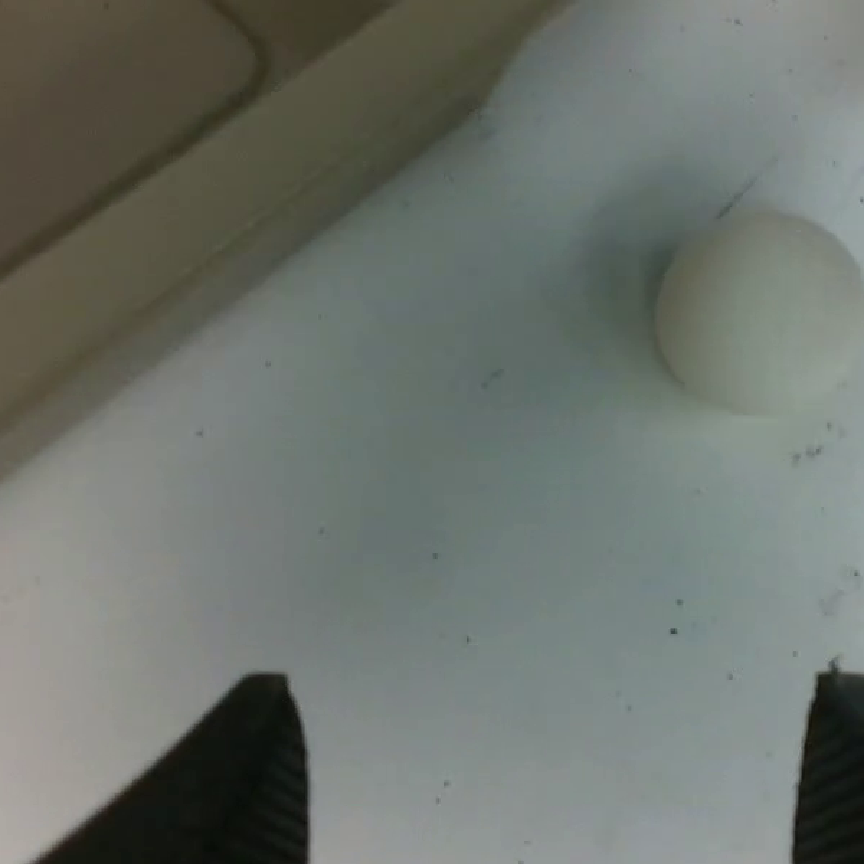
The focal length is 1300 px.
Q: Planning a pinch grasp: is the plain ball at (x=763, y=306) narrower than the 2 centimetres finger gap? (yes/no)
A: no
